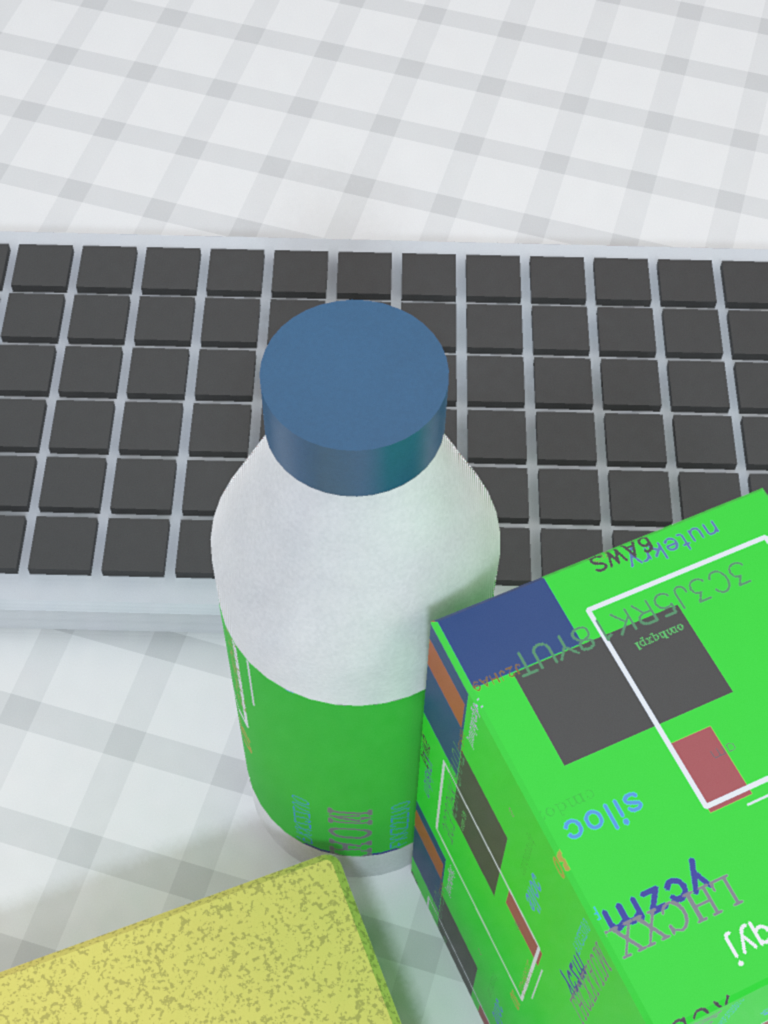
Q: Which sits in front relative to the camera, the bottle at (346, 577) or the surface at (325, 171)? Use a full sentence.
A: Of the surface at (325, 171) and the bottle at (346, 577), the one nearer the lens is the bottle at (346, 577).
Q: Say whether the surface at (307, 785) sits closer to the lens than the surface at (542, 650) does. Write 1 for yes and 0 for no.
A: 0
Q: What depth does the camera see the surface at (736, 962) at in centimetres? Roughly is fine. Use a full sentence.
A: The distance from the camera to the surface at (736, 962) is 22 centimeters.
